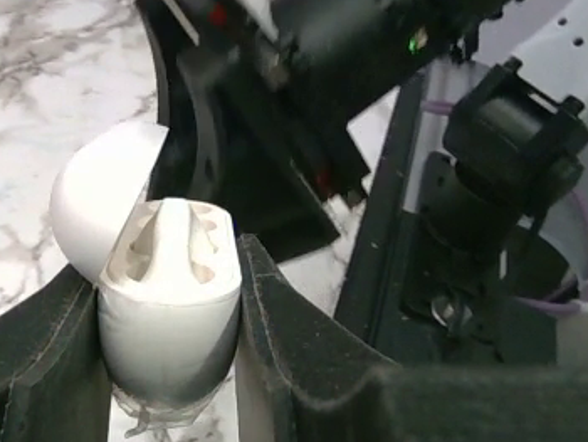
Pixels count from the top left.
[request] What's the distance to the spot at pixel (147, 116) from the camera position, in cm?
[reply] 54.9 cm
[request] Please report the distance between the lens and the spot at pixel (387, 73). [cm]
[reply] 23.9 cm
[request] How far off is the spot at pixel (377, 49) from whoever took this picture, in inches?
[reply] 9.1 in
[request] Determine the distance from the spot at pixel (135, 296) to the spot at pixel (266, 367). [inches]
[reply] 1.1 in
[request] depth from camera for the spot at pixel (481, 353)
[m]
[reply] 0.481 m
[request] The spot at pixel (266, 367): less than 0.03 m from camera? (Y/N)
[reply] N
